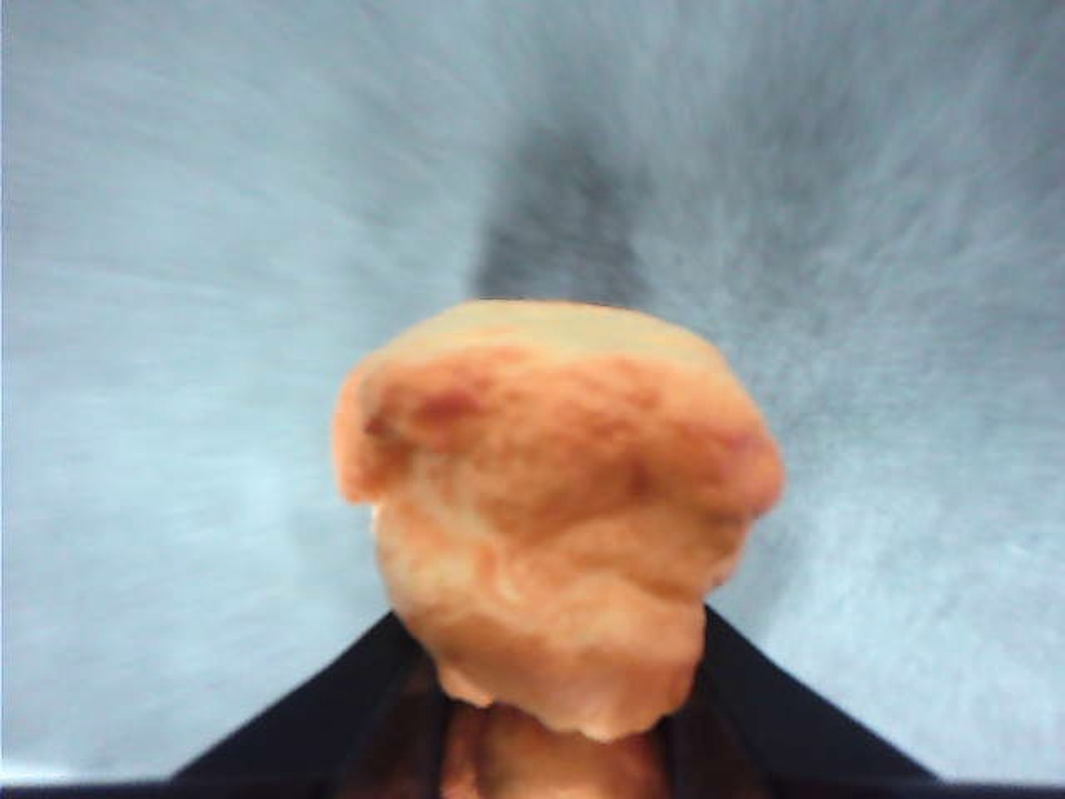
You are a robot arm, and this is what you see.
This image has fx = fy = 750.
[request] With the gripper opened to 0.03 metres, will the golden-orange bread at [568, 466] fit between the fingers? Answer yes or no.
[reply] no
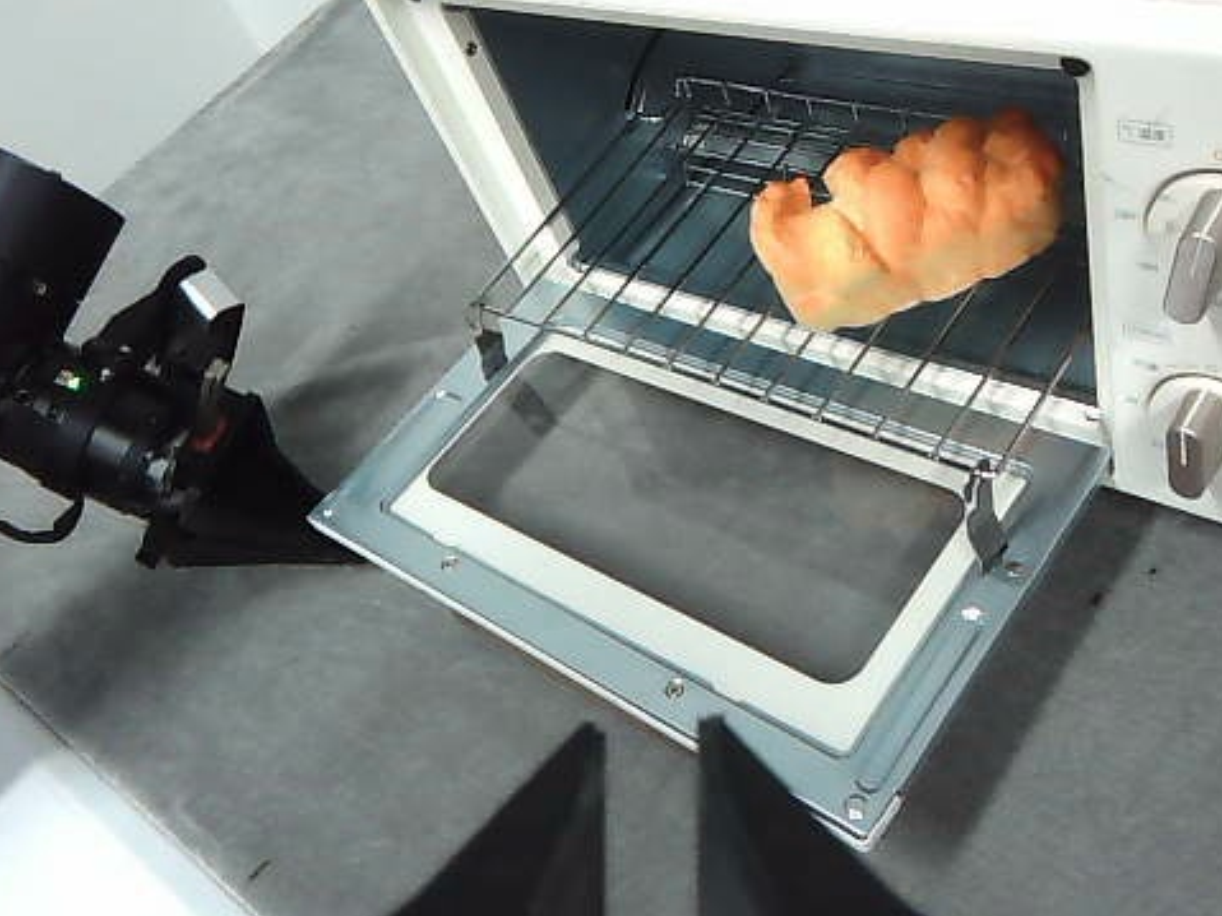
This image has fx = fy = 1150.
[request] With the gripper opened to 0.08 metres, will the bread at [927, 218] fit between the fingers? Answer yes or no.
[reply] yes
